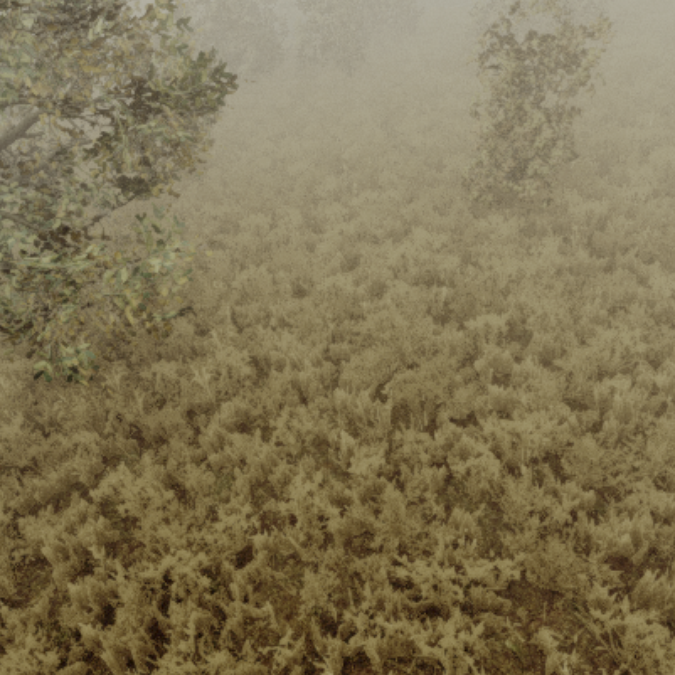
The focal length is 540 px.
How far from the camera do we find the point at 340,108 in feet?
48.1

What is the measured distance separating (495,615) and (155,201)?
10.1 m

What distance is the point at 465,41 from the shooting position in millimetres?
17485

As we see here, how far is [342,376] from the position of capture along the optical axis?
21.8ft

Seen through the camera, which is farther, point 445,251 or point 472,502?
point 445,251

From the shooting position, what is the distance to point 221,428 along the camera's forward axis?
605 centimetres

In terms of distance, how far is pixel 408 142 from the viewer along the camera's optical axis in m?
12.4

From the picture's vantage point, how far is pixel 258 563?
4.96 metres

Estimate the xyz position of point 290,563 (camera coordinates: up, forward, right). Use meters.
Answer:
(-2.05, 5.09, -0.47)

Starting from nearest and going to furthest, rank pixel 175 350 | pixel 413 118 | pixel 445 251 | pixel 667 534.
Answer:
pixel 667 534
pixel 175 350
pixel 445 251
pixel 413 118

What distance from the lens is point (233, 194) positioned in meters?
11.7

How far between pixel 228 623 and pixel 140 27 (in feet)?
18.3

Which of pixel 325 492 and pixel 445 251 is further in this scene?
pixel 445 251

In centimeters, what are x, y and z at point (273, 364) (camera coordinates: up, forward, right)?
(-34, 711, -89)

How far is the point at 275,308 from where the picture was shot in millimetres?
7799

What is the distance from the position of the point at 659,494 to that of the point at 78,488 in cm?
580

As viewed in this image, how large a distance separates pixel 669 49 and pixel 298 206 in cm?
1130

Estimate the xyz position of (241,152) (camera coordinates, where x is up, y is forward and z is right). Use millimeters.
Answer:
(5107, 14223, -2683)

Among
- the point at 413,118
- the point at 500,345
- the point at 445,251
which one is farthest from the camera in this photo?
the point at 413,118

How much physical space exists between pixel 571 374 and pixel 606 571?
2527 millimetres

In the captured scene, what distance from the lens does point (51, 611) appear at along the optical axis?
496 cm

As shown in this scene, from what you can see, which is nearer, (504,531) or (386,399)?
(504,531)

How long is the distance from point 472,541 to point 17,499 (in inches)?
188
